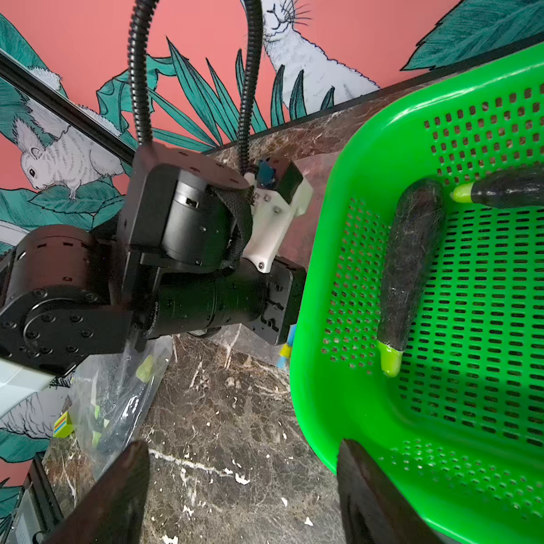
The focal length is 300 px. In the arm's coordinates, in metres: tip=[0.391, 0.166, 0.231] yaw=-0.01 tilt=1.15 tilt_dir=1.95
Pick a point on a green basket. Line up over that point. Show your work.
Green basket: at (502, 401)
Where the gripper would land: (395, 465)
Offset right in the image ≈ 0.065 m
Offset up in the image ≈ 0.038 m
Image right, in the arm's axes = (cos(yaw), sin(yaw)) = (cos(-0.01), sin(-0.01)) = (1.000, -0.010)
Image up, in the arm's axes = (-sin(yaw), cos(yaw)) = (0.010, 1.000)
Move = offset right × image right + offset up × image up = 0.065 × (1.000, -0.010) + 0.038 × (0.010, 1.000) = (0.065, 0.037) m
Goal = tip + move = (0.391, 0.166) + (0.065, 0.037) = (0.456, 0.203) m
Distance to move = √(0.065² + 0.037²) = 0.075 m
Lined up before the move (within 0.02 m)? 0.075 ≥ 0.02, so no
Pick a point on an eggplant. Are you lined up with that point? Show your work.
Eggplant: at (420, 214)
Where the gripper would land: (395, 465)
Offset right in the image ≈ 0.059 m
Offset up in the image ≈ 0.174 m
Image right, in the arm's axes = (cos(yaw), sin(yaw)) = (cos(-0.01), sin(-0.01)) = (1.000, -0.010)
Image up, in the arm's axes = (-sin(yaw), cos(yaw)) = (0.010, 1.000)
Move = offset right × image right + offset up × image up = 0.059 × (1.000, -0.010) + 0.174 × (0.010, 1.000) = (0.061, 0.173) m
Goal = tip + move = (0.391, 0.166) + (0.061, 0.173) = (0.452, 0.339) m
Distance to move = √(0.061² + 0.173²) = 0.183 m
Lined up (within 0.02 m)? 0.183 ≥ 0.02, so no
